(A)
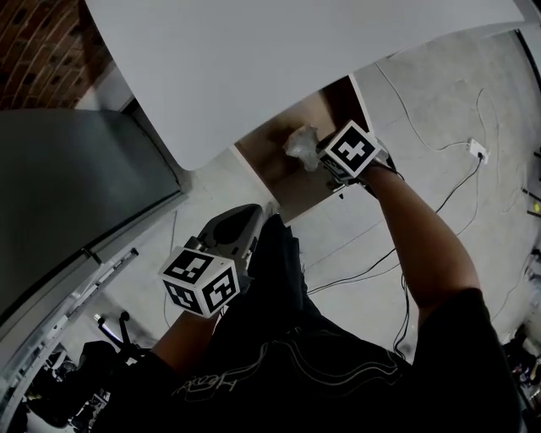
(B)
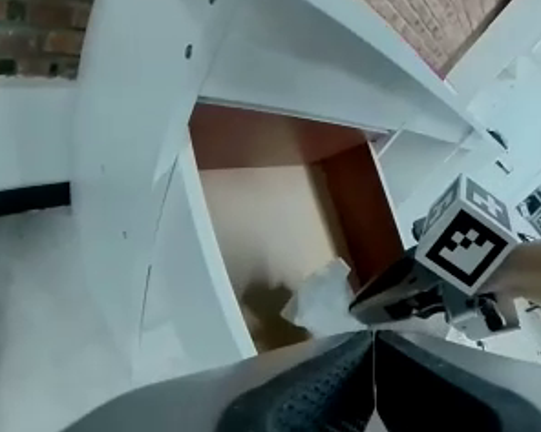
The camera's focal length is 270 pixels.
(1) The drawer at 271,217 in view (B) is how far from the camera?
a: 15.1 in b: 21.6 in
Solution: a
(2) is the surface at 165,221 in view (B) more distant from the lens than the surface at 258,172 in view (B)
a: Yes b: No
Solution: b
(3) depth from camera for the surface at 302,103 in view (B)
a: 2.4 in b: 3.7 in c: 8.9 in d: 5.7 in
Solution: c
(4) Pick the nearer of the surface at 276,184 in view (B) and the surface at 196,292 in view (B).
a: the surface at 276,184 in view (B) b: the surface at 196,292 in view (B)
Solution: b
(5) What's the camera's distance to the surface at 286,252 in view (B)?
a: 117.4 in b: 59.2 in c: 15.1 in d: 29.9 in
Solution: c
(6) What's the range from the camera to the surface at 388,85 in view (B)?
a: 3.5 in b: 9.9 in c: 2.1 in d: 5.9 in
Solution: b
